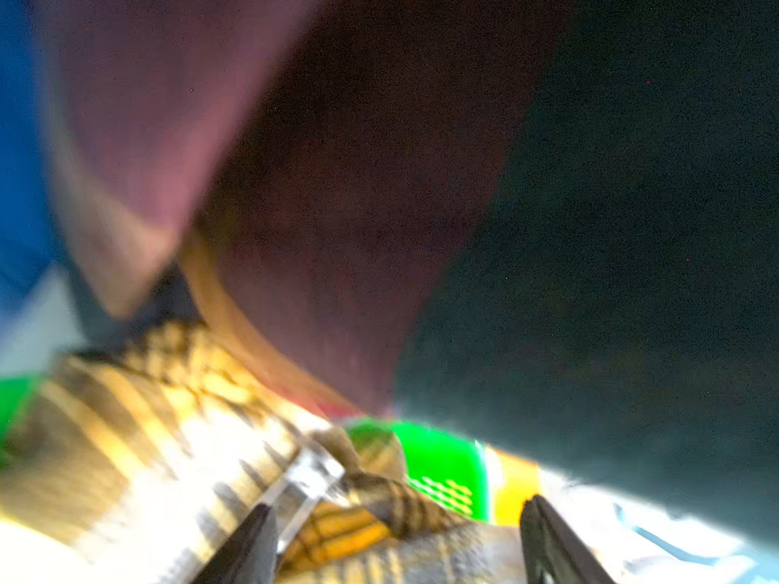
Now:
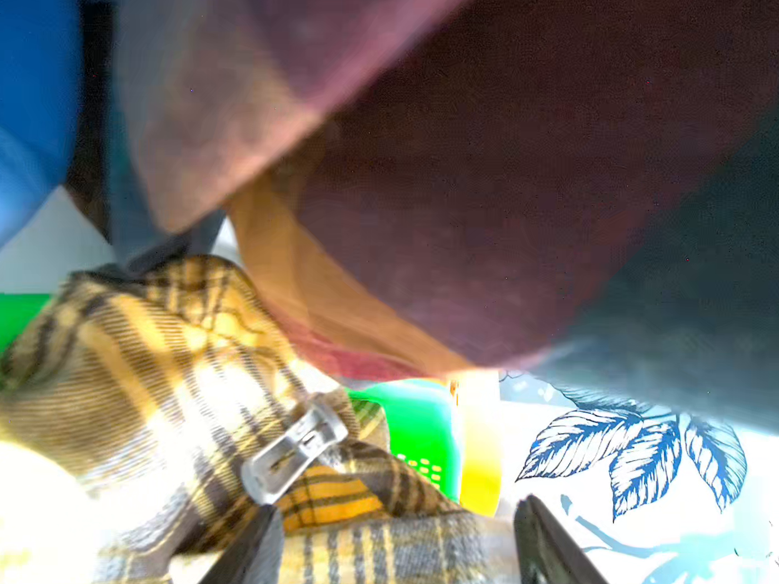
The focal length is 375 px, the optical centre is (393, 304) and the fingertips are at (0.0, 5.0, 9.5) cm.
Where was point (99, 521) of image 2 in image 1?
out of view
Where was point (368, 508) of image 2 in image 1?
[376, 536]
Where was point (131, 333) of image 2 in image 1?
[114, 403]
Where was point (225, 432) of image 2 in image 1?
[224, 485]
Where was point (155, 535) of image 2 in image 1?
out of view
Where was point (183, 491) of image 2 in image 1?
[188, 553]
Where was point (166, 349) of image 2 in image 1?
[151, 414]
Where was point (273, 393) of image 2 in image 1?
[268, 441]
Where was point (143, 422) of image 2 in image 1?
[131, 486]
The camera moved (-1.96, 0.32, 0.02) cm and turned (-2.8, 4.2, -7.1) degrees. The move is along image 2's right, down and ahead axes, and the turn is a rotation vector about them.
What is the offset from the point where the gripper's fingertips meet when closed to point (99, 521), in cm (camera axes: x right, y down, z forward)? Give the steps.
In image 1: out of view, so can't triangulate
Depth ≈ 13.0 cm
Right of the camera ≈ -10.2 cm
Down from the camera ≈ 7.1 cm
Offset = (right, down, depth) − fingertips = (-10.2, 7.1, 13.0) − (0.0, 5.0, 9.5) = (-10.2, 2.1, 3.5) cm
Is that point where the fingertips would close? no
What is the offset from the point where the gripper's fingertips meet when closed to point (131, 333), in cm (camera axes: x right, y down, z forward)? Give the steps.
In image 1: (114, 403)
Lens distortion: small
With the camera's turn undone = (114, 403) rotated by (2.8, -4.2, 7.1) degrees = (62, 350)
Disparity in x = 62 − 131 = -69 px
Pixels from centre = 62 − 393 = -331 px
Depth = (focal length × move right − pixels from centre × move ahead) ÷ disparity = (375 × (-1.96) − (-331) × 0.02) ÷ (-69) = (-735 − (-6.62)) ÷ (-69) = -728.38 ÷ (-69) = 10.6 cm
Right of the camera = (x − centre x) × depth ÷ focal length = (131 − 393) × 10.6 ÷ 375 = -7.4 cm
Down from the camera = (y − centre y) × depth ÷ focal length = (333 − 304) × 10.6 ÷ 375 = 0.8 cm
Offset = (right, down, depth) − fingertips = (-7.4, 0.8, 10.6) − (0.0, 5.0, 9.5) = (-7.4, -4.2, 1.1) cm
Is that point where the fingertips would close? no
